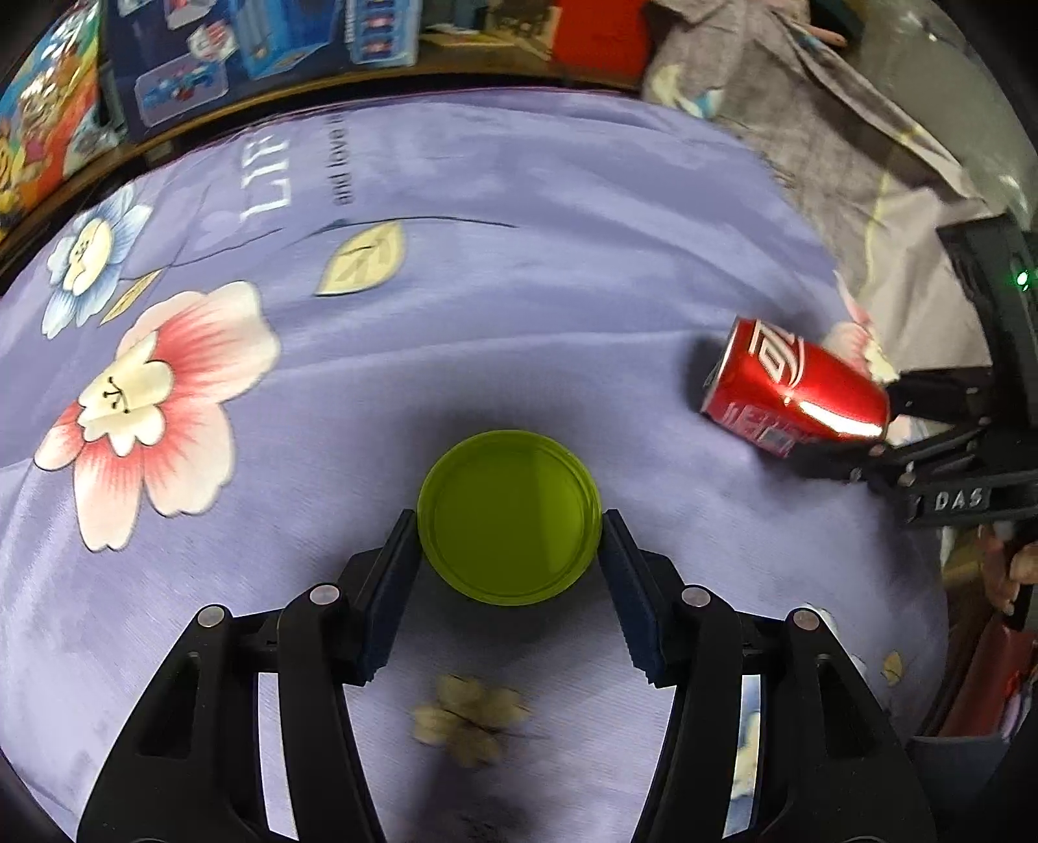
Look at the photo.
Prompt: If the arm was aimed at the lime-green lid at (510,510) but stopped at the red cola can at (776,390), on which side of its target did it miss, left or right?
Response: right

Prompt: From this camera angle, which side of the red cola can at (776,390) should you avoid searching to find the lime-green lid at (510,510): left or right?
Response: right

